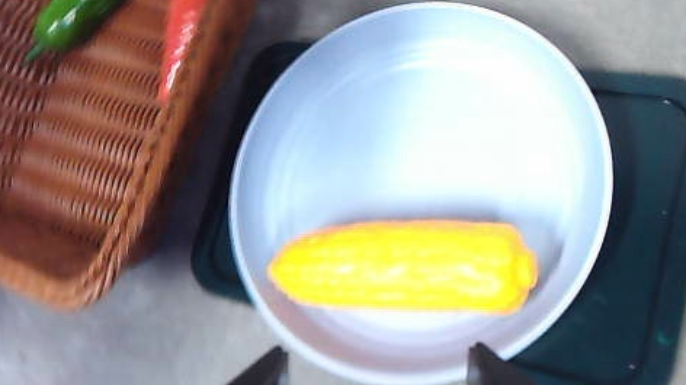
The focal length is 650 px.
In this photo, the way the plate @ (x=423, y=111) must go, left or right, to reach the basket @ (x=76, y=111) is left.
compared to the basket @ (x=76, y=111), the corn is more to the right in this shot.
The vertical direction in the picture that takes the corn to the plate @ (x=423, y=111) is up.
the depth move for the corn to reach the basket @ (x=76, y=111), relative to the camera, is farther
Toward the corn, the basket @ (x=76, y=111) must move in the image in this vertical direction: down.
